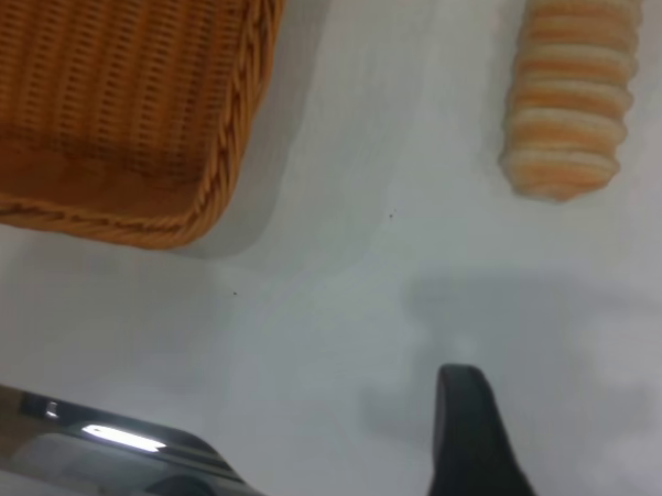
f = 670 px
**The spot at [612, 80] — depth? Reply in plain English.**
From where the picture was taken, the spot at [612, 80] is about 35.0 centimetres away.

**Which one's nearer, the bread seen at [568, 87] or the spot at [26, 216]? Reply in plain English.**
From the camera's viewpoint, the closer of the bread seen at [568, 87] and the spot at [26, 216] is the spot at [26, 216].

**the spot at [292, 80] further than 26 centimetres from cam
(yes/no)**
yes

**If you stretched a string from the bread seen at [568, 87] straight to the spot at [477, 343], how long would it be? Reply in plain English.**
The real-world distance between the bread seen at [568, 87] and the spot at [477, 343] is approximately 14.7 centimetres.

